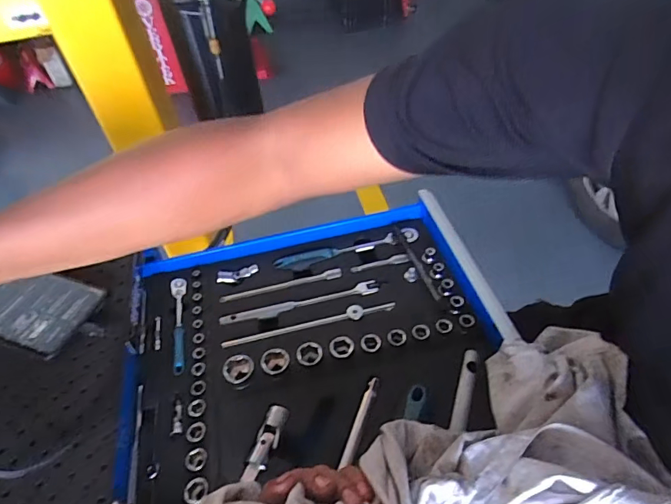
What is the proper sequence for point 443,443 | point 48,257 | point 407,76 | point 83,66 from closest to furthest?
point 407,76
point 48,257
point 443,443
point 83,66

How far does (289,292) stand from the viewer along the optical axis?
53.4cm

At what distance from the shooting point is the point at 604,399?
35.9 centimetres

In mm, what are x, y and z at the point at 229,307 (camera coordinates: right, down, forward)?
(-125, 65, 523)

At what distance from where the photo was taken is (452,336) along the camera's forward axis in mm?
469

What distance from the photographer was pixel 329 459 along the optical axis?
396mm

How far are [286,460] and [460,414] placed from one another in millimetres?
169

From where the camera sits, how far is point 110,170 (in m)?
0.315

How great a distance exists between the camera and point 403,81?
10.96 inches

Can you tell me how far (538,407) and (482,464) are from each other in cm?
7.6

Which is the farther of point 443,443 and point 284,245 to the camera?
point 284,245

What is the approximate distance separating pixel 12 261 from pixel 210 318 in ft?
0.747

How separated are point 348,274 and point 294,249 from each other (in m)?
0.082

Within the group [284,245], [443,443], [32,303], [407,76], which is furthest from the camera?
[284,245]

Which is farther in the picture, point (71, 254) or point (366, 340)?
point (366, 340)

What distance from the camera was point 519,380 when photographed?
1.310ft

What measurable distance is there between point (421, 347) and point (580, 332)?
175mm

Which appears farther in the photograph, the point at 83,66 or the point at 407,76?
the point at 83,66

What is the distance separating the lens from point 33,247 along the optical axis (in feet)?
1.010

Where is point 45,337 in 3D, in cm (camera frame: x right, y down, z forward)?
(-25.9, 7.6, 39.4)

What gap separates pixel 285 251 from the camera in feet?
1.892

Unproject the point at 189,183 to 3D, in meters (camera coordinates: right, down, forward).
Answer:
(-0.109, -0.051, 0.330)

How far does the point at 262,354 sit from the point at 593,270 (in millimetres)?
403
